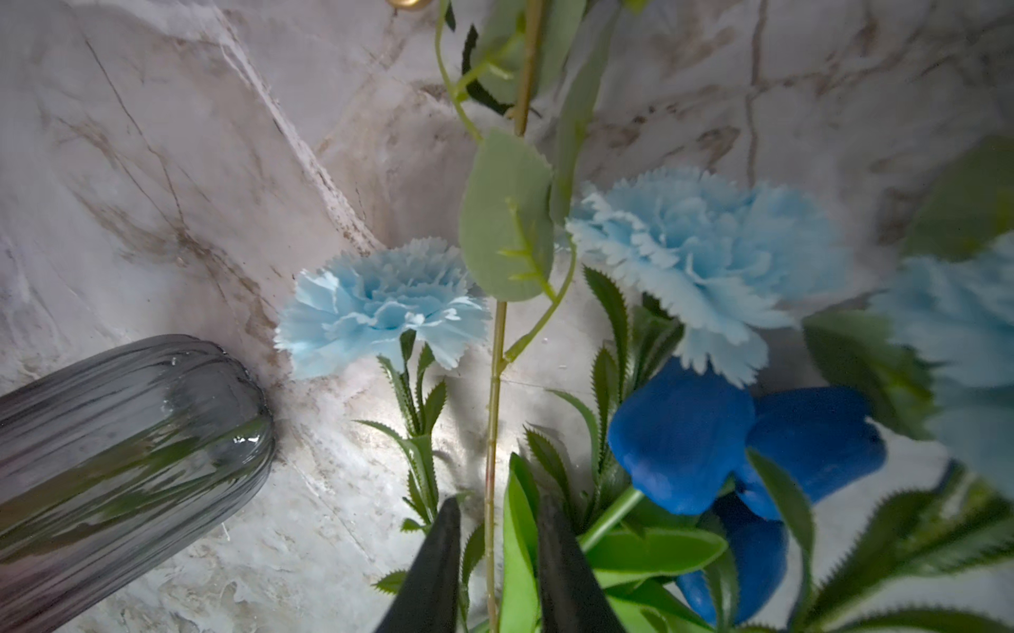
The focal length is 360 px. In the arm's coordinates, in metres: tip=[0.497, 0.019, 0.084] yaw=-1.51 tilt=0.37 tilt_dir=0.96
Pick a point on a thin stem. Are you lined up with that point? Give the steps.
Thin stem: pixel (494, 383)
Going straight down, the gripper lands at: (545, 403)
Offset right in the image ~ -0.022 m
Offset up in the image ~ 0.008 m
Image right, in the arm's axes = (cos(yaw), sin(yaw)) = (cos(-1.51), sin(-1.51)) = (0.061, -0.998)
Image up, in the arm's axes = (-sin(yaw), cos(yaw)) = (0.998, 0.061)
Move = offset right * image right + offset up * image up = -0.022 * (0.061, -0.998) + 0.008 * (0.998, 0.061) = (0.007, 0.022) m
Goal = tip + move = (0.497, 0.019) + (0.007, 0.022) = (0.504, 0.041) m
Distance to move = sqrt(0.007**2 + 0.022**2) = 0.023 m
Lined up (within 0.02 m)? 0.023 >= 0.02, so no
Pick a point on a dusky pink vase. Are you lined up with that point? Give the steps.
Dusky pink vase: pixel (125, 427)
Going straight down, the gripper lands at: (545, 403)
Offset right in the image ~ -0.167 m
Offset up in the image ~ -0.008 m
Image right, in the arm's axes = (cos(yaw), sin(yaw)) = (cos(-1.51), sin(-1.51)) = (0.061, -0.998)
Image up, in the arm's axes = (-sin(yaw), cos(yaw)) = (0.998, 0.061)
Move = offset right * image right + offset up * image up = -0.167 * (0.061, -0.998) + (-0.008) * (0.998, 0.061) = (-0.018, 0.166) m
Goal = tip + move = (0.497, 0.019) + (-0.018, 0.166) = (0.479, 0.185) m
Distance to move = sqrt((-0.018)**2 + 0.166**2) = 0.167 m
Lined up (within 0.02 m)? 0.167 >= 0.02, so no
